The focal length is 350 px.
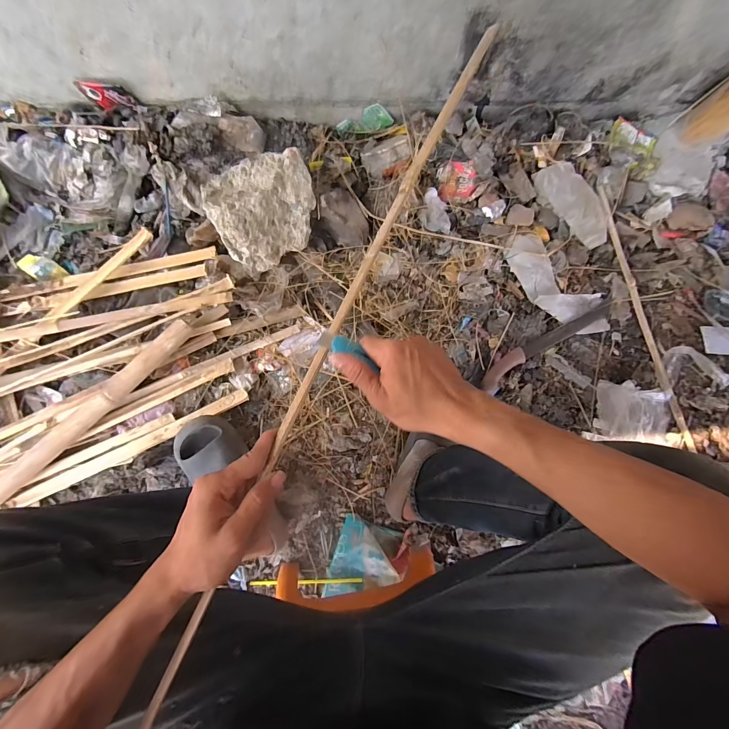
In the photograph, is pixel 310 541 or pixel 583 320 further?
pixel 583 320

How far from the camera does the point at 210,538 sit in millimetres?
285

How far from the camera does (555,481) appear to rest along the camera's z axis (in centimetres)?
28.5

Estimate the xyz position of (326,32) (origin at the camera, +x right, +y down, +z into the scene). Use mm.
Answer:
(-68, -593, 619)

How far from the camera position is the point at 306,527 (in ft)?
2.43

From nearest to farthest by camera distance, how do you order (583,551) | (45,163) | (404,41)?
(583,551) → (404,41) → (45,163)

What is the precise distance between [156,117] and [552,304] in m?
0.95

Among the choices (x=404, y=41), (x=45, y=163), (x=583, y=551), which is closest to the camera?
(x=583, y=551)

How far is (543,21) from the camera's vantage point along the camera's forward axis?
63.0 cm

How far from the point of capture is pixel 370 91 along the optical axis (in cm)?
74.0

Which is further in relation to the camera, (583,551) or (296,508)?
(296,508)

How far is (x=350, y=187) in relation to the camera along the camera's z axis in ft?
2.58

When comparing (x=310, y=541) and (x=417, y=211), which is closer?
(x=310, y=541)

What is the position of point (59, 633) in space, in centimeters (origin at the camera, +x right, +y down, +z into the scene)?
(-25.6, 22.5, 29.0)

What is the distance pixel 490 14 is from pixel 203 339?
0.79 m

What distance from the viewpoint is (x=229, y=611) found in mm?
384

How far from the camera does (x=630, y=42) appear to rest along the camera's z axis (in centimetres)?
67.6

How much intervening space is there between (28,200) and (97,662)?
2.987 ft

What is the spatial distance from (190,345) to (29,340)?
30.3 cm

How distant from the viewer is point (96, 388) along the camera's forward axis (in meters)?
0.67

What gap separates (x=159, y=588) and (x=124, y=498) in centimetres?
23.3

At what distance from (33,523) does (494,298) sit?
855 mm

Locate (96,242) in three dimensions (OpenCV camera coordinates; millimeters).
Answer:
(-583, -266, 754)
